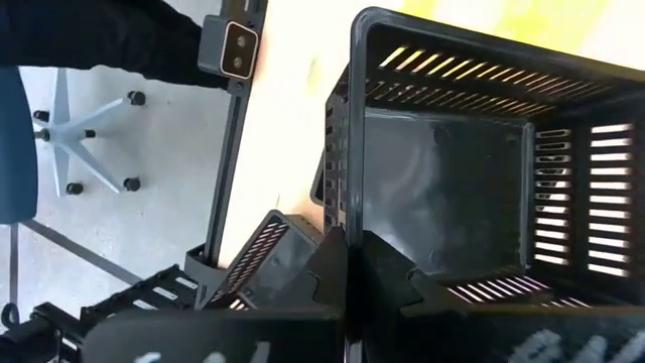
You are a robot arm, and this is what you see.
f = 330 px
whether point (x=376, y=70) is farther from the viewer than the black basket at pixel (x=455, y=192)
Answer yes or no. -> No.
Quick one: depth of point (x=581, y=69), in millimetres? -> 133 millimetres.
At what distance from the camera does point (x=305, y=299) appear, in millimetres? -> 61 millimetres.
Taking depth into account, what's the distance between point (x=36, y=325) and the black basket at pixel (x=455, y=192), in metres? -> 0.591 metres.
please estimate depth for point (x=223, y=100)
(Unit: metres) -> 1.253 metres.
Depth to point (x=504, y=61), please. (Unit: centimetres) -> 12.5 centimetres.
